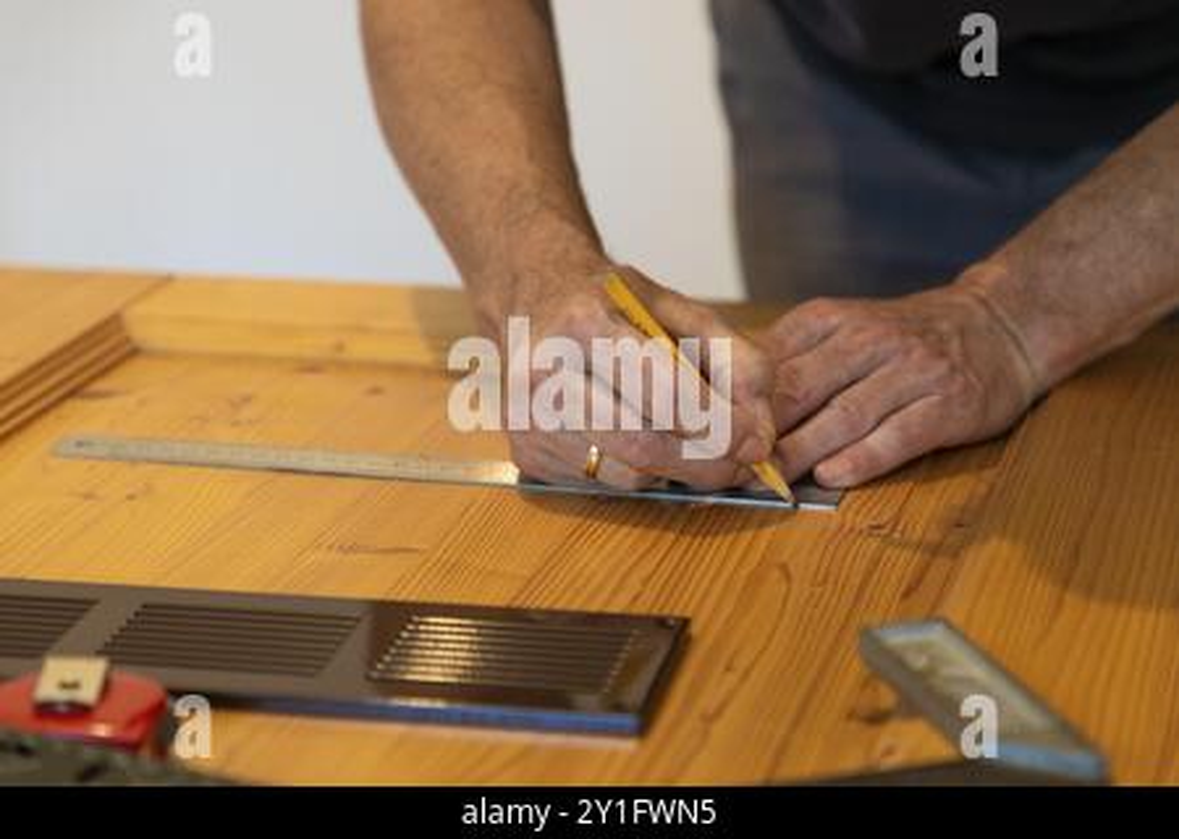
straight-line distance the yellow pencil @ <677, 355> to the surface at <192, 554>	0.24 m
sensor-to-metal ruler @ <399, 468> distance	1.44 m
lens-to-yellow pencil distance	1.39 m
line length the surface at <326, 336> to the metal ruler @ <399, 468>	0.20 m
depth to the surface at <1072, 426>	1.47 m
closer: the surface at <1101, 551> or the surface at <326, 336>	the surface at <1101, 551>
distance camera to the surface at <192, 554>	1.35 m
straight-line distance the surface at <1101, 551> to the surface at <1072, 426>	0.16 m
